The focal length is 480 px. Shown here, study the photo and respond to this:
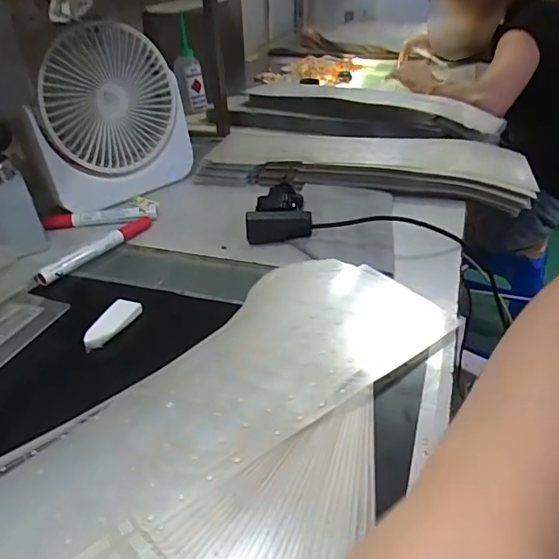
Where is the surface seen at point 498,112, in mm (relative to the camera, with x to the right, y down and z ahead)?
(404, -308, 889)

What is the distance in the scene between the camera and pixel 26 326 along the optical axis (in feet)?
1.356

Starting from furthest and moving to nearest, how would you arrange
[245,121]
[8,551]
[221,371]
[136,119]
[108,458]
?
[245,121] → [136,119] → [221,371] → [108,458] → [8,551]

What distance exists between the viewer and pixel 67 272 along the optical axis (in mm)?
484

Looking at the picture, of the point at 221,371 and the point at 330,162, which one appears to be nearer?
the point at 221,371

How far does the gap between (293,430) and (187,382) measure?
8.5 centimetres

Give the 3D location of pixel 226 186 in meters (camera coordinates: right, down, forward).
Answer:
(-0.072, -0.126, 0.653)

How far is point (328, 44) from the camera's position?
4.724 feet

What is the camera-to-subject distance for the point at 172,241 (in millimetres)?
541

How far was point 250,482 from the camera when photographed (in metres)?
0.277

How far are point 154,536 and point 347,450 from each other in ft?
0.394

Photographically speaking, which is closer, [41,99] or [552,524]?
[552,524]

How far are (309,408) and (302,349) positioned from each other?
0.059 meters

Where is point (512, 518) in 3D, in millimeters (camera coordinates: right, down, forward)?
(79, 81, 163)

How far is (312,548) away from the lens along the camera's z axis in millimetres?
251

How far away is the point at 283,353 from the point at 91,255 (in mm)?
260

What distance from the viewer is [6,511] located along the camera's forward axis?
275 mm

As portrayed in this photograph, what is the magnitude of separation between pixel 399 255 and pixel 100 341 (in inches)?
11.62

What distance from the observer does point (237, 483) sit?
276 mm

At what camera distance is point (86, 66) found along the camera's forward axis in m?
0.528

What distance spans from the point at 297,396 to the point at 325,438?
0.120 ft

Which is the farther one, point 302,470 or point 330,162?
point 330,162

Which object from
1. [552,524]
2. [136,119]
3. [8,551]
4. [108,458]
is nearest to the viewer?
[552,524]
